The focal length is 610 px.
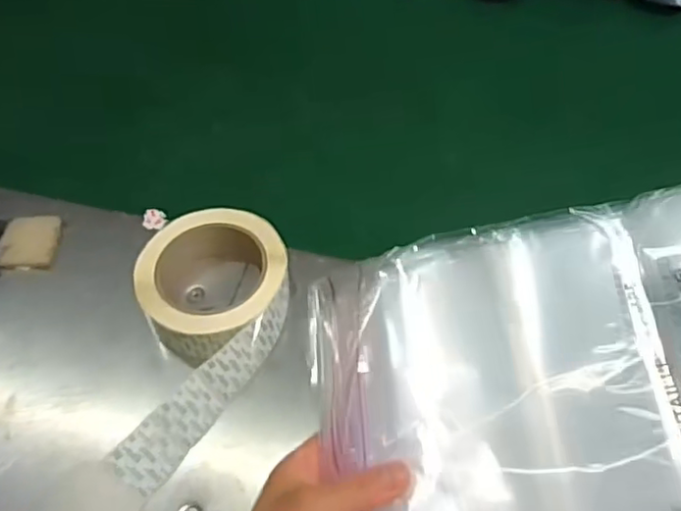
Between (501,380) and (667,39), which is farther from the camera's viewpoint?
(667,39)

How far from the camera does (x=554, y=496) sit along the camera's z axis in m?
0.318

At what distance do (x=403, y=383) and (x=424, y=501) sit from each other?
0.060 m

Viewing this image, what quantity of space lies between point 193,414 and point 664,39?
0.766 meters

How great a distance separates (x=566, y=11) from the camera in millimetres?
818

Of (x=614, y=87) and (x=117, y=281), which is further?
(x=614, y=87)

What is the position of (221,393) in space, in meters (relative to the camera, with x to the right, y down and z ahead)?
(-0.082, 0.094, 0.444)

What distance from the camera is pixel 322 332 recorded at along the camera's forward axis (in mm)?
399

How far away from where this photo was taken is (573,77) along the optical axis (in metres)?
0.841

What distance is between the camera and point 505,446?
330 mm

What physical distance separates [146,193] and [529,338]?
1.332ft

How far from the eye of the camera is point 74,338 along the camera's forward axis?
0.487m

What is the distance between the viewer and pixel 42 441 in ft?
1.454

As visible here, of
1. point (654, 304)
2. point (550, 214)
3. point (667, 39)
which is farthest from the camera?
point (667, 39)

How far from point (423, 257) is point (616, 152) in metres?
0.605

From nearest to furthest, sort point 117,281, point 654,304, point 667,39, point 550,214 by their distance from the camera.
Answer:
point 654,304, point 550,214, point 117,281, point 667,39

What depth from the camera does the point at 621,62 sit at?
0.814m

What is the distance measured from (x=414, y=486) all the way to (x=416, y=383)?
2.09 inches

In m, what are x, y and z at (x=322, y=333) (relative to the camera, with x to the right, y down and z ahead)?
(-0.010, 0.049, 0.398)

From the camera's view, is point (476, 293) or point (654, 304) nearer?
point (654, 304)

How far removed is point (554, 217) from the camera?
1.139 feet

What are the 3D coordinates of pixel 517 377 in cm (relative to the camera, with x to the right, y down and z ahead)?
(9.8, 6.5, 33.4)

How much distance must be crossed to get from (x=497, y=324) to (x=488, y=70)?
61.9 cm
